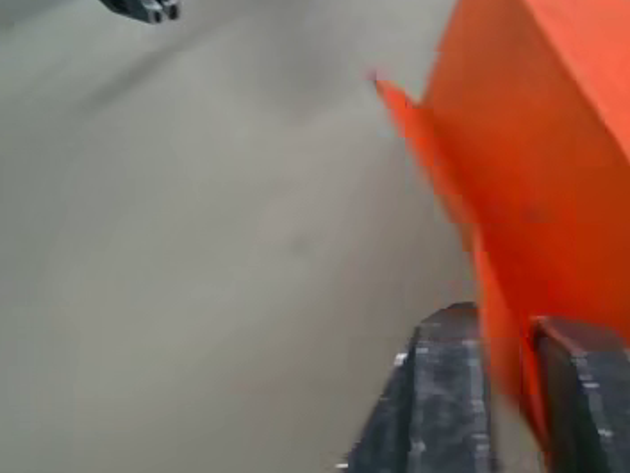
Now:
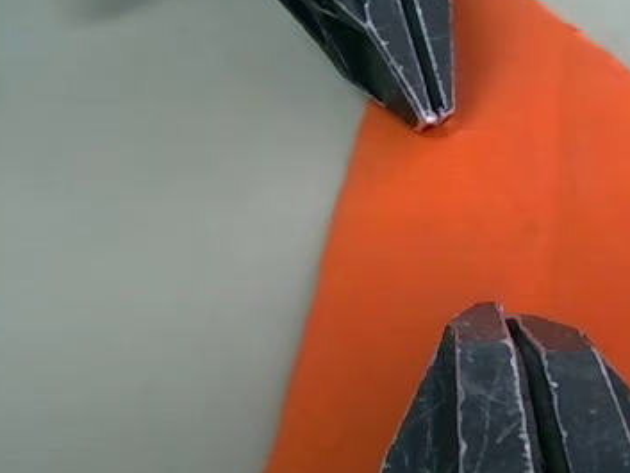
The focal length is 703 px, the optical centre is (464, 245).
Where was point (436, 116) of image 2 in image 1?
moved
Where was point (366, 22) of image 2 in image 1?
moved
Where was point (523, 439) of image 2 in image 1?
on the gripper
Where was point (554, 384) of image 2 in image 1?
on the gripper
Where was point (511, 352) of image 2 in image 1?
on the gripper
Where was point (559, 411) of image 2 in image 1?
on the gripper
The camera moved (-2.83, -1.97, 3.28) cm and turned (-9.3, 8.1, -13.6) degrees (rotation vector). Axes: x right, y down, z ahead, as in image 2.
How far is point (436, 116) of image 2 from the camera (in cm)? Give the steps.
Same point in image 1: it moved, so can't triangulate
Depth by eye ≈ 11.9 cm
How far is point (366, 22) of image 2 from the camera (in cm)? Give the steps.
Same point in image 1: it moved, so can't triangulate
Depth by eye ≈ 11.4 cm
